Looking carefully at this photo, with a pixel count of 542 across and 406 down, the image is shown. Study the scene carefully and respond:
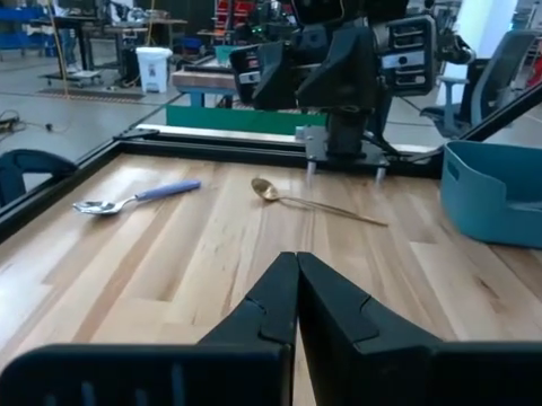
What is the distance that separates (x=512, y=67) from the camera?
2415mm

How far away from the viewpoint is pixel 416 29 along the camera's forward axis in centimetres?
27.9

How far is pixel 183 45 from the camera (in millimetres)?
5129

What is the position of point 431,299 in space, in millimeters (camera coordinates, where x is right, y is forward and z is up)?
(139, 317, -84)

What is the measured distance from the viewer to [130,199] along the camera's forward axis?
0.441m

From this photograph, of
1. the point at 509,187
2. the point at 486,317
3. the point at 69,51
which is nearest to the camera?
the point at 486,317

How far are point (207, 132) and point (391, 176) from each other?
34.7 centimetres

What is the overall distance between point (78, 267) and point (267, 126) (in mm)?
1267

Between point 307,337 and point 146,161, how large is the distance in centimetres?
53.3

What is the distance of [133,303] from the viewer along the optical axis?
0.946ft

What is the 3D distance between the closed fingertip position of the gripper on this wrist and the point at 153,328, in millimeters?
197

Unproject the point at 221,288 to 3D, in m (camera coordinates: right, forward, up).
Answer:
(-0.042, 0.313, -0.073)

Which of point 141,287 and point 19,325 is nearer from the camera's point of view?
point 19,325

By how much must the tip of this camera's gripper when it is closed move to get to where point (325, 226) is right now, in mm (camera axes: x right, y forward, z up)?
(55, 313, -7)

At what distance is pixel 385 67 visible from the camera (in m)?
0.298

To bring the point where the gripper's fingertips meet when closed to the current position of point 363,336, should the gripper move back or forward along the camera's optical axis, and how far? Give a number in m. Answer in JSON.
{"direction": "back", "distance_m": 0.050}

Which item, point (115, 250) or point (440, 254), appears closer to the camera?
point (115, 250)

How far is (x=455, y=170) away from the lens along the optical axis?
1.415 feet

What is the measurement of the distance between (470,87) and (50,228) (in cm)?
274.2

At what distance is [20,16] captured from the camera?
469.5 centimetres

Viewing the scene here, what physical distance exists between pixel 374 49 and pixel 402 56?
0.024 metres

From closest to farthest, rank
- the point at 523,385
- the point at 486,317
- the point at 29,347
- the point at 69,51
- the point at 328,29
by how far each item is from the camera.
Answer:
the point at 523,385, the point at 29,347, the point at 486,317, the point at 328,29, the point at 69,51

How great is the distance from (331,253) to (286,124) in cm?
120.2

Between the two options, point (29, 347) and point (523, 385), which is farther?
point (29, 347)

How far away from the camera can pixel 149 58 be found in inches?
199.54

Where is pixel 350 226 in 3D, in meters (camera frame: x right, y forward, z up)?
(0.092, 0.426, -0.027)

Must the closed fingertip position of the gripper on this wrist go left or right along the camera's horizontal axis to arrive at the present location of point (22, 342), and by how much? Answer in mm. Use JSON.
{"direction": "left", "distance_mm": 180}
